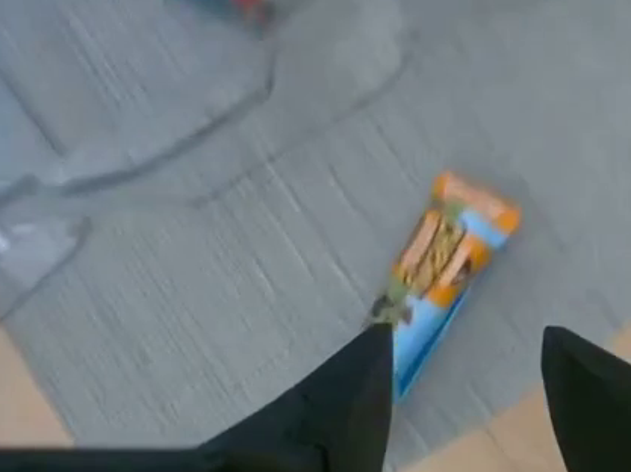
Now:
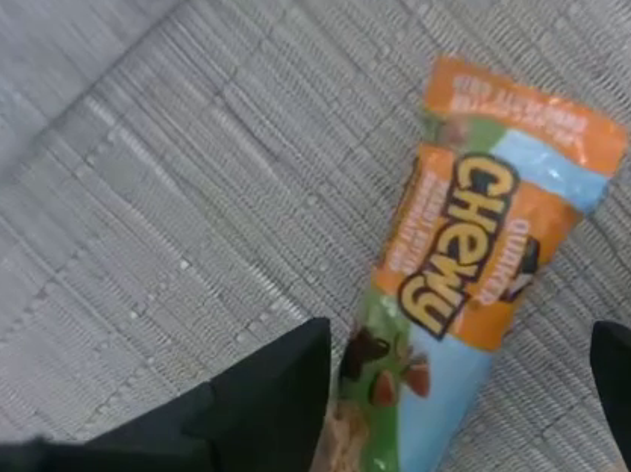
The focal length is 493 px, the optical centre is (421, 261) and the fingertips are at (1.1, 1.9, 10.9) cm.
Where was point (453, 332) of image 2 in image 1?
[427, 296]
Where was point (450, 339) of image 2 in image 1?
[425, 300]
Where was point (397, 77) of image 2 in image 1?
[420, 173]
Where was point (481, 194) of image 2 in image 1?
[449, 234]
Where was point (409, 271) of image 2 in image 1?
[410, 266]
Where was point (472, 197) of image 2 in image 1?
[445, 235]
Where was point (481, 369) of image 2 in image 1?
[439, 315]
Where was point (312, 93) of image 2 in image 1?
[379, 176]
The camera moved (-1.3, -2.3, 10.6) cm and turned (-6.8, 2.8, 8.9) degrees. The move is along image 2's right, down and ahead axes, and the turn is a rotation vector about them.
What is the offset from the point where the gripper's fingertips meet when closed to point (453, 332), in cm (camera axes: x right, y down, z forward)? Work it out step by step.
In image 1: (427, 296)
Lens distortion: small
Without the rotation = (427, 296) rotated by (6.8, -2.8, -8.9) degrees = (404, 238)
Disparity in y = 238 - 332 = -94 px
Pixels from centre = 238 - 261 = -23 px
Depth = (focal length * move down - pixels from centre * move ahead) / disparity = (493 * (-2.3) - (-23) * 10.6) / (-94) = (-1133.9 - (-243.8)) / (-94) = -890.1 / (-94) = 9.5 cm
Right of the camera = (x - centre x) * depth / focal length = (453 - 421) * 9.5 / 493 = 0.6 cm
Down from the camera = (y - centre y) * depth / focal length = (332 - 261) * 9.5 / 493 = 1.4 cm
From the fingertips = (right, down, depth) - fingertips = (0.6, 1.4, 9.5) - (1.1, 1.9, 10.9) = (-0.5, -0.5, -1.4) cm
Between the fingers? yes
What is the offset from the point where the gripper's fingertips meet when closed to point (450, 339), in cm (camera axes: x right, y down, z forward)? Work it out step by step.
In image 1: (425, 300)
Lens distortion: small
Without the rotation = (425, 300) rotated by (6.8, -2.8, -8.9) degrees = (402, 242)
Disparity in y = 242 - 339 = -97 px
Pixels from centre = 242 - 261 = -19 px
Depth = (focal length * move down - pixels from centre * move ahead) / disparity = (493 * (-2.3) - (-19) * 10.6) / (-97) = (-1133.9 - (-201.4)) / (-97) = -932.5 / (-97) = 9.6 cm
Right of the camera = (x - centre x) * depth / focal length = (450 - 421) * 9.6 / 493 = 0.6 cm
Down from the camera = (y - centre y) * depth / focal length = (339 - 261) * 9.6 / 493 = 1.5 cm
From the fingertips = (right, down, depth) - fingertips = (0.6, 1.5, 9.6) - (1.1, 1.9, 10.9) = (-0.5, -0.4, -1.3) cm
Between the fingers? yes
